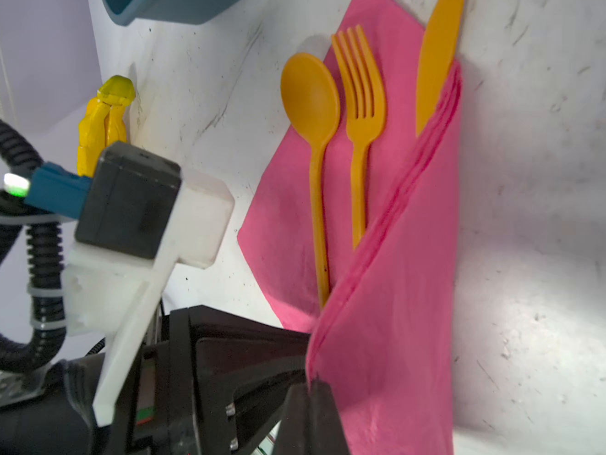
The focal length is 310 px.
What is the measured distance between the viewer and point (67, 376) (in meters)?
0.12

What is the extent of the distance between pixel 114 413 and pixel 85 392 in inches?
0.64

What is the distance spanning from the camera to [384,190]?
0.15 meters

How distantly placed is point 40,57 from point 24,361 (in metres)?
0.57

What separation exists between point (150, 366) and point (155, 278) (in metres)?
0.05

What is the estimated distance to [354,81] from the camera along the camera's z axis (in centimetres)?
15.1

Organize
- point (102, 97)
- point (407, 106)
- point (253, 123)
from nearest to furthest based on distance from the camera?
point (407, 106) → point (253, 123) → point (102, 97)

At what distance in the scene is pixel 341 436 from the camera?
72 mm

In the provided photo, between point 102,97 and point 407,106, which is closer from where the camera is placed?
point 407,106

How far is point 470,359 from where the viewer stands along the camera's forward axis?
0.14 meters

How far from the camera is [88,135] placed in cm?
41.8

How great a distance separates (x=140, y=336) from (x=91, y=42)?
60.4 centimetres

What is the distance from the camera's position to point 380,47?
141 mm

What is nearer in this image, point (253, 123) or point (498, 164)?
point (498, 164)

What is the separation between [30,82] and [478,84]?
25.26 inches

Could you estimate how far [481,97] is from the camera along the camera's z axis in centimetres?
11.7

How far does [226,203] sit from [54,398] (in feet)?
0.33

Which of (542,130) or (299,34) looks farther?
(299,34)

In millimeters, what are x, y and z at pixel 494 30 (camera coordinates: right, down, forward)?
(70, -67, 110)

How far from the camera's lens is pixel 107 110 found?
1.355 ft

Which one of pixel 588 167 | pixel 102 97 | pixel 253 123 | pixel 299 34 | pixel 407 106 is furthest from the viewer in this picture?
pixel 102 97

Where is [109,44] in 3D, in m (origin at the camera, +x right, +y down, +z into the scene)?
(-0.282, -0.250, 0.450)

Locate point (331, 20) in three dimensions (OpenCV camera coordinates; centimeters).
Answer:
(1.5, -10.2, 16.1)
